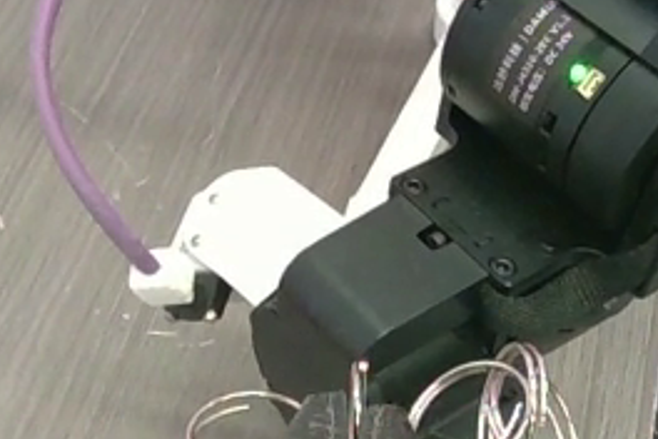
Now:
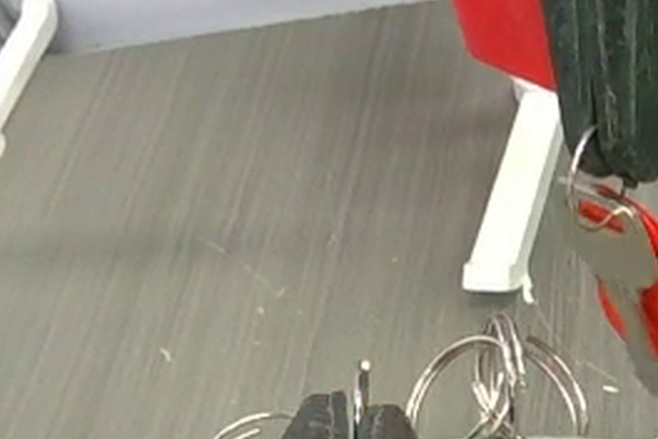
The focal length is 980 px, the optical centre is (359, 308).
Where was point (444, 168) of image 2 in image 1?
[345, 90]
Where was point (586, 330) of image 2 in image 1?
hidden
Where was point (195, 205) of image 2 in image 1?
[63, 63]
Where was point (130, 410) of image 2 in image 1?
out of view
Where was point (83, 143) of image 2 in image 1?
out of view
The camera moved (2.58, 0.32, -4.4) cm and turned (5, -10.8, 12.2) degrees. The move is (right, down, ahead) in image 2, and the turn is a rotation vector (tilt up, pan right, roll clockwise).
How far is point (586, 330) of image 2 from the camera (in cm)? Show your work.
Match in image 1: hidden, so can't triangulate
Estimated depth: about 56.2 cm
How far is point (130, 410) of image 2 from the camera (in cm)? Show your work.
Match in image 1: out of view, so can't triangulate
Estimated depth: about 64.6 cm
